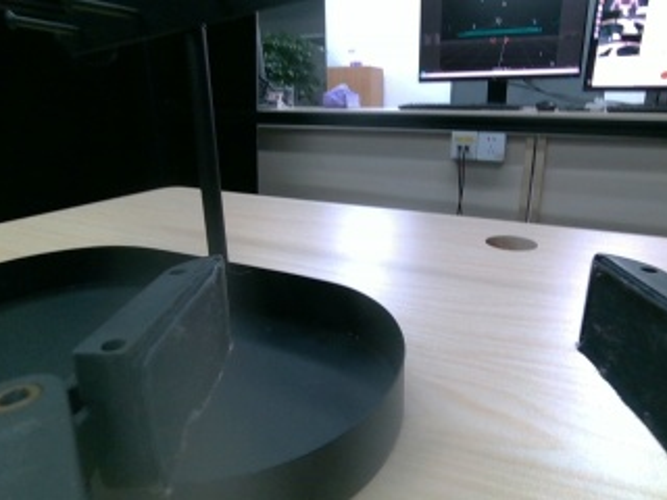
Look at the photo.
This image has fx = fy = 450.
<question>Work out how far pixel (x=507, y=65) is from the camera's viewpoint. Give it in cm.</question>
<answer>156.3 cm</answer>
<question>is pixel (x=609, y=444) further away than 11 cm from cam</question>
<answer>Yep</answer>
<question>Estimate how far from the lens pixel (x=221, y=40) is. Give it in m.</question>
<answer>1.495 m</answer>
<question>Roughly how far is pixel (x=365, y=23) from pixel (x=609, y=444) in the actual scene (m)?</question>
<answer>2.040 m</answer>
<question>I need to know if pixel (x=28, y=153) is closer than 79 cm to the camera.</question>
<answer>Nope</answer>
